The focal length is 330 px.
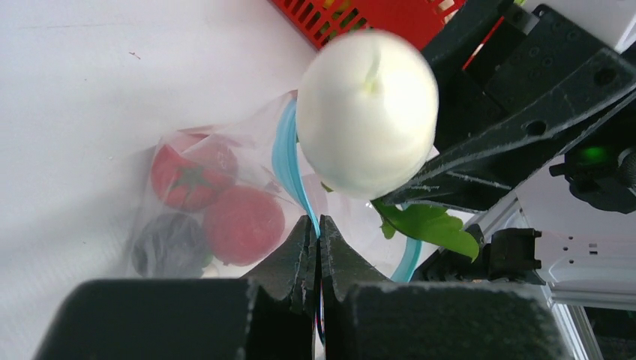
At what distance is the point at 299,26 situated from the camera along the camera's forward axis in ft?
1.58

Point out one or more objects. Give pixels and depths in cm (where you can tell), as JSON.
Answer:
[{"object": "red tomato", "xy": [191, 176], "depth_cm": 33.2}, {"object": "teal-blue zipper", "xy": [289, 161]}, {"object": "dark purple ball", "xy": [171, 244], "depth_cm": 32.6}]

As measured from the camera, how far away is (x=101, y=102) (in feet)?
1.08

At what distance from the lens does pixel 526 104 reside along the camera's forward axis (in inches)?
7.01

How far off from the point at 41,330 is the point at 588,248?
620 mm

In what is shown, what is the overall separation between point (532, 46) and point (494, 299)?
18.9cm

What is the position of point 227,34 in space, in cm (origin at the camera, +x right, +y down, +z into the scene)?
(-12.5, -19.8, 42.8)

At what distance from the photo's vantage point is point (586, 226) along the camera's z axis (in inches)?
28.09

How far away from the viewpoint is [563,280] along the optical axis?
44.4 cm

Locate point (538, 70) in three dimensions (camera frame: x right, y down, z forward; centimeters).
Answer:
(11.5, -6.1, 17.1)

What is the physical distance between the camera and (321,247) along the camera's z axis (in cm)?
10.3

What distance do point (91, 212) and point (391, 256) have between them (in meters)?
0.38

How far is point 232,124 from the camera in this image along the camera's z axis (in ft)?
1.31

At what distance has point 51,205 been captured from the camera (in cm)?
28.9

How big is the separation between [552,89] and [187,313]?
185 millimetres

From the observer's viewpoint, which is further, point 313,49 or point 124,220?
point 313,49

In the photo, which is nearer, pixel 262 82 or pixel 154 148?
pixel 154 148

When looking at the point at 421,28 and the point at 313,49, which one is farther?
the point at 313,49
